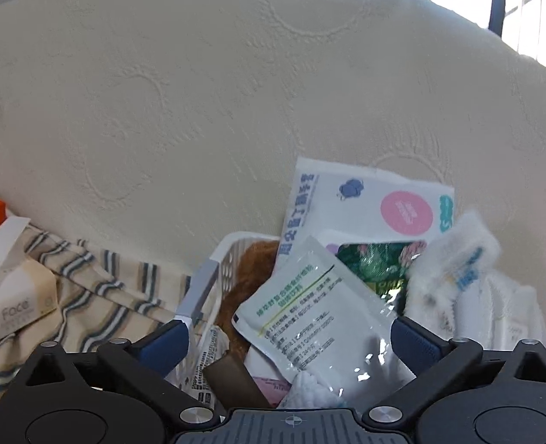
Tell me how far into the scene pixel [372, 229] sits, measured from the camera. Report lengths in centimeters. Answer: 22.1 centimeters
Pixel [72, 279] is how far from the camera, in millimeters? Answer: 350 millimeters
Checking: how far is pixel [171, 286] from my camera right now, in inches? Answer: 15.0 inches
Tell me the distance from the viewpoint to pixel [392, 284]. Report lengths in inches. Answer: 7.3 inches
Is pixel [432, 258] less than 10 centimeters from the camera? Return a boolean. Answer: False
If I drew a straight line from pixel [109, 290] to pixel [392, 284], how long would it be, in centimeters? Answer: 32.9 centimeters
